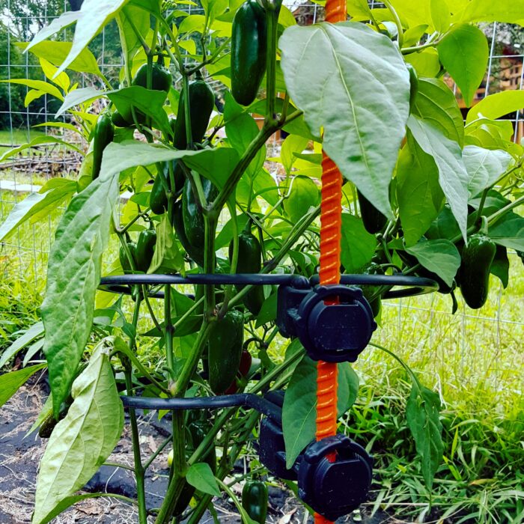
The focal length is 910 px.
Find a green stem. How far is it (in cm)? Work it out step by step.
Location: (135, 429)
Opposite edges: (138, 299), (142, 523)
Apparent size = √((142 - 138)² + (523 - 299)²) = 224 px
Real size ≈ 19.0 cm
Depth = focal length × real size / apparent size = 910 × 19.0 / 224 = 77.2 cm
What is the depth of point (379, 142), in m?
0.49
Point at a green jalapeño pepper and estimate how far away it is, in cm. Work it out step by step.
Location: (195, 218)
Opposite edges: (194, 260), (202, 177)
Apparent size = √((202 - 194)² + (260 - 177)²) = 83 px
Real size ≈ 6.1 cm
Depth = focal length × real size / apparent size = 910 × 6.1 / 83 = 66.9 cm
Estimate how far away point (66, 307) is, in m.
0.53
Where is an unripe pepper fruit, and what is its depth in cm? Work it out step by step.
Location: (477, 268)
Opposite edges: (471, 308), (483, 217)
Apparent size = √((483 - 471)² + (308 - 217)²) = 92 px
Real size ≈ 7.5 cm
Depth = focal length × real size / apparent size = 910 × 7.5 / 92 = 74.2 cm
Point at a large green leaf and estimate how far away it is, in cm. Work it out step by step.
Location: (77, 278)
Opposite edges: (55, 412), (104, 156)
Apparent size = √((104 - 55)² + (412 - 156)²) = 261 px
Real size ≈ 15.2 cm
Depth = focal length × real size / apparent size = 910 × 15.2 / 261 = 53.0 cm
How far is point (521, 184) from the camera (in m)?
0.85
